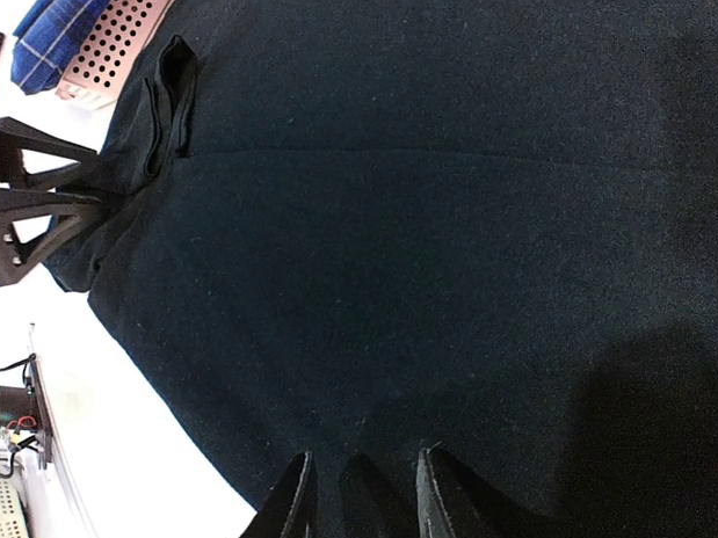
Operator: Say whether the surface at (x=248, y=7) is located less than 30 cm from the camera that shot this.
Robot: yes
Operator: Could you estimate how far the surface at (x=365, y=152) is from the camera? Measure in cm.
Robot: About 13.1 cm.
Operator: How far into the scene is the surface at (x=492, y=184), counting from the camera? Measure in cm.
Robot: Depth: 10.2 cm.
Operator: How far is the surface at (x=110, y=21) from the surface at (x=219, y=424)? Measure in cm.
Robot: Around 48.9 cm, point to point.
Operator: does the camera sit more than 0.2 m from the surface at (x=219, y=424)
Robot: no
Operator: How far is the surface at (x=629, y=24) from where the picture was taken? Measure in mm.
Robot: It's about 82 mm away.
